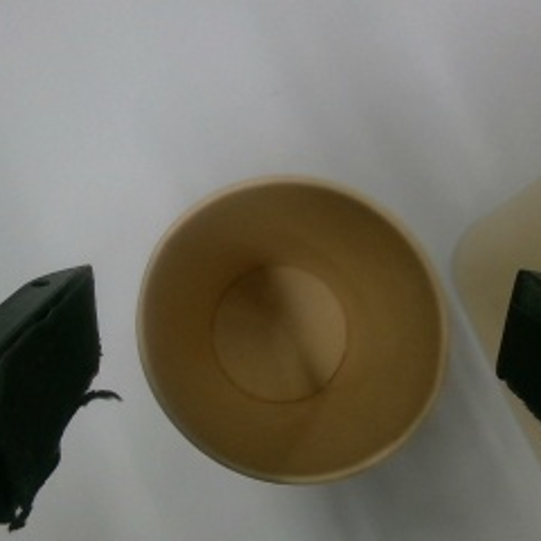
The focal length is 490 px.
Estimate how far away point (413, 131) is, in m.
0.21
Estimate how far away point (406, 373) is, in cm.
13.1
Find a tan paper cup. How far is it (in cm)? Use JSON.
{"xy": [291, 314], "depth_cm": 19.4}
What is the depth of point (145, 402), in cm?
19.3
